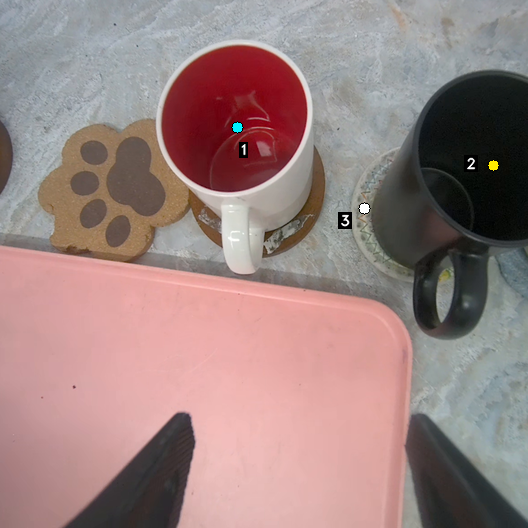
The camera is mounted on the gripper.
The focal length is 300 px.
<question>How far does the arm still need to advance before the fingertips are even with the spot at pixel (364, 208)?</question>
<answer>172 mm</answer>
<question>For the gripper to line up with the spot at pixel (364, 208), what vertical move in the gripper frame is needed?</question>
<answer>12 mm up</answer>
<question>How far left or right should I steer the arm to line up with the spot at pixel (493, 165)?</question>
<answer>123 mm right</answer>
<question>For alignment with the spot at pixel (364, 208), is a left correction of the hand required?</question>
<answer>No</answer>
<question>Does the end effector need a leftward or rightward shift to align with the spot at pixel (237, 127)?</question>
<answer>Left</answer>
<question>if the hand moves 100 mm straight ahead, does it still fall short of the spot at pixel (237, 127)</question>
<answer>Yes</answer>
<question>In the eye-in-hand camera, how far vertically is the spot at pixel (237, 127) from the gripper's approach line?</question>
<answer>68 mm up</answer>
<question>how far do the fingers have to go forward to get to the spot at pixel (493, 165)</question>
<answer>141 mm</answer>
